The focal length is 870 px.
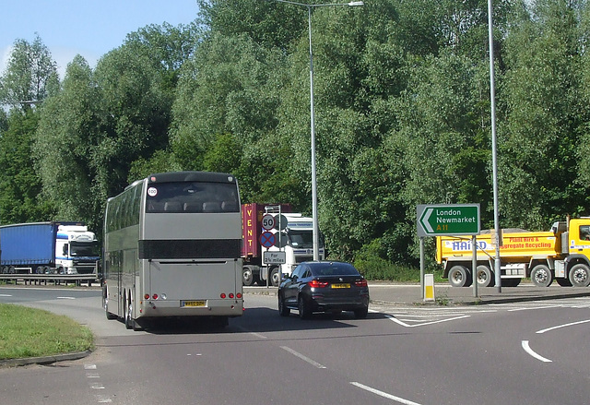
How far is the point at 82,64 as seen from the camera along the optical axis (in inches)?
2665

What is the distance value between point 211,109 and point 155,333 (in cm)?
4324

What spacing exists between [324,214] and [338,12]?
11.4 m

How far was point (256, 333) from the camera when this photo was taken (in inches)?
773

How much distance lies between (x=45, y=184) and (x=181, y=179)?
51274 mm

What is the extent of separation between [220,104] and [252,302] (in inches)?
1252

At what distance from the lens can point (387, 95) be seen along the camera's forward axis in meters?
49.0

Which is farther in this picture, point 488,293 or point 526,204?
point 526,204

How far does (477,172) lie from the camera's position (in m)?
46.5

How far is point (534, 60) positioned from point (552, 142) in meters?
4.31

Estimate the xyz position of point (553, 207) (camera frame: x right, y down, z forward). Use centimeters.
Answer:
(1370, 24, 4600)

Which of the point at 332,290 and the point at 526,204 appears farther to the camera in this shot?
the point at 526,204

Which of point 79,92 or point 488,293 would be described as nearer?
point 488,293

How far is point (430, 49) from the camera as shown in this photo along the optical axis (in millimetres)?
66375

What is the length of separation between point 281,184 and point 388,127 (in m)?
8.52

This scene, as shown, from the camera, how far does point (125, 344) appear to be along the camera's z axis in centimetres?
1775

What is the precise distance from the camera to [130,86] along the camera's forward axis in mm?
67562

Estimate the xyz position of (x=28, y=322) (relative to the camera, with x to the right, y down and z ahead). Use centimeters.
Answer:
(-658, 296, 2142)

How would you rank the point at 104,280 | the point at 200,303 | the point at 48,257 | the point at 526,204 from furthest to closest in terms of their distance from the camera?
the point at 48,257, the point at 526,204, the point at 104,280, the point at 200,303

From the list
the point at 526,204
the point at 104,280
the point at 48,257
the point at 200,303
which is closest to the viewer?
the point at 200,303

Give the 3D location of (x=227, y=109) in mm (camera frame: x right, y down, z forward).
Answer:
(-4800, -6596, 61531)

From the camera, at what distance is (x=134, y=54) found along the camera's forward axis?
70.1m

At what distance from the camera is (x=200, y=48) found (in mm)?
73062
